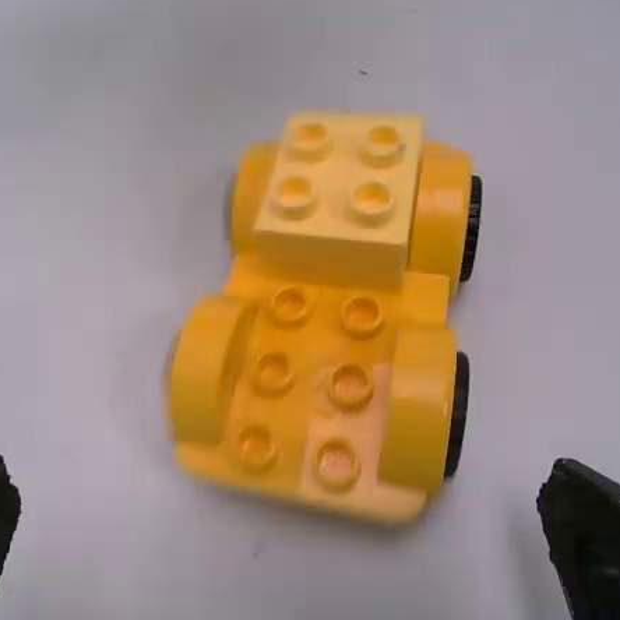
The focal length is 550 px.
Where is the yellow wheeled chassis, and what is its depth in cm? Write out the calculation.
Pixel: (303, 355)
Endpoints: (297, 502), (370, 113)
Size in the image = √((370 − 297)² + (502 − 113)²) = 396 px
Real size ≈ 8.8 cm
Depth = focal length × real size / size in the image = 550 × 8.8 / 396 = 12.2 cm
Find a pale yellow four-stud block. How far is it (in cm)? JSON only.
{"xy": [334, 178], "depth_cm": 12.1}
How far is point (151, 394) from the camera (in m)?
0.143
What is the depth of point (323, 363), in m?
0.117
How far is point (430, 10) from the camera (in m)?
0.208
